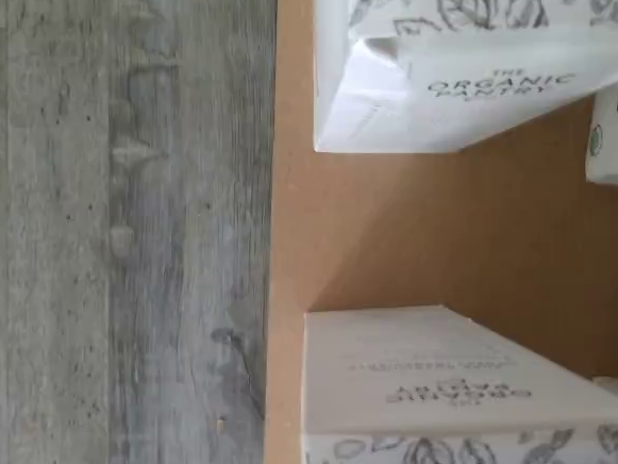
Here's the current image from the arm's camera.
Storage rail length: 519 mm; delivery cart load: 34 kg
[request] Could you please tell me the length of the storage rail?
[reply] The storage rail is 519 mm long.
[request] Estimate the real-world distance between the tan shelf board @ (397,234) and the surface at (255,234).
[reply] Close to 99 mm.
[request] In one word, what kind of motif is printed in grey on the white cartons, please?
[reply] Leaves
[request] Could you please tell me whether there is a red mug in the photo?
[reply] No, there isn't.
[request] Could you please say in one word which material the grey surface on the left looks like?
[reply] Wood
